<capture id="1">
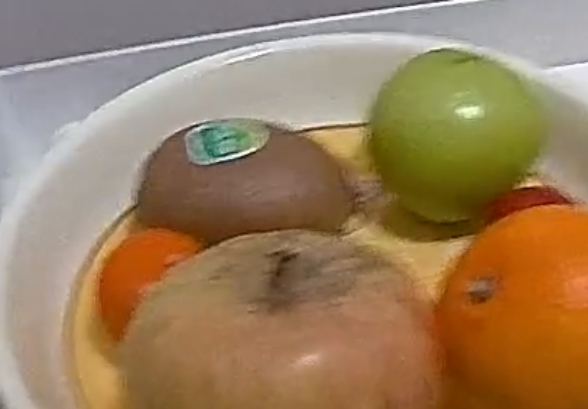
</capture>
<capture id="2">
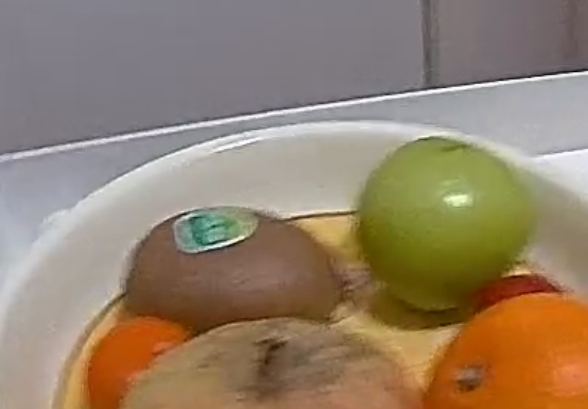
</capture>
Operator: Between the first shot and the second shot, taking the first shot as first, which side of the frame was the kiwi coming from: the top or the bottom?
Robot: the top
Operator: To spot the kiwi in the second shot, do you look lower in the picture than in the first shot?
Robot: yes
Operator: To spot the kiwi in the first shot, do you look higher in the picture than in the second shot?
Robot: yes
